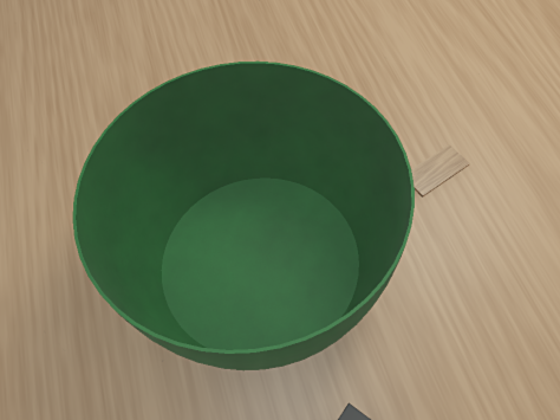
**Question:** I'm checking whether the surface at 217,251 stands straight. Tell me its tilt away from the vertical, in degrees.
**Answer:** 90

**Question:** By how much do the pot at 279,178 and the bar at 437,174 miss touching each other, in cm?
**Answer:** 6.6

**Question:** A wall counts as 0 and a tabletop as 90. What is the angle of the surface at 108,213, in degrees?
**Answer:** 7

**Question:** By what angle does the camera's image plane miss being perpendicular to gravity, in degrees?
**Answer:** 30

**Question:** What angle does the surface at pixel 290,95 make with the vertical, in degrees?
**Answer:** 4

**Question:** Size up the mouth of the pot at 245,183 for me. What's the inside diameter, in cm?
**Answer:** 22.2

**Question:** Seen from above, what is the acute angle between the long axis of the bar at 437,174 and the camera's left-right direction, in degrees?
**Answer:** 35

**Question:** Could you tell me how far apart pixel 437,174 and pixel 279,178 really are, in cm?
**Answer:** 15.2

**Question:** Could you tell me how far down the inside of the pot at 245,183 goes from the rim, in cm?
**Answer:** 12.4

